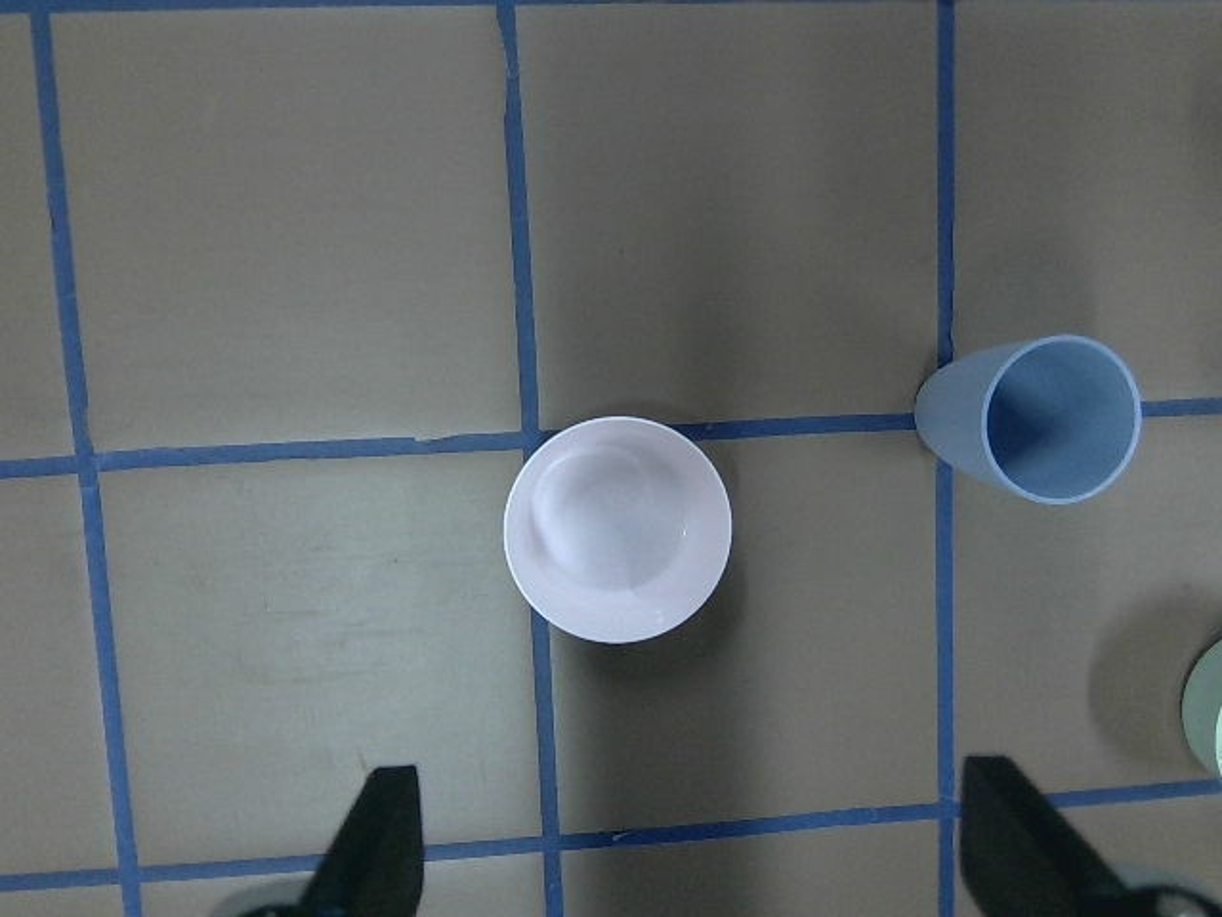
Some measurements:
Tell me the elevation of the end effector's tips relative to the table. ~0.344 m
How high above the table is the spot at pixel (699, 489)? ~0.024 m
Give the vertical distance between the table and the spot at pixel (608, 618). ~0.020 m
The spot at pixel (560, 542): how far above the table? ~0.000 m
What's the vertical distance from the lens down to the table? ~0.496 m
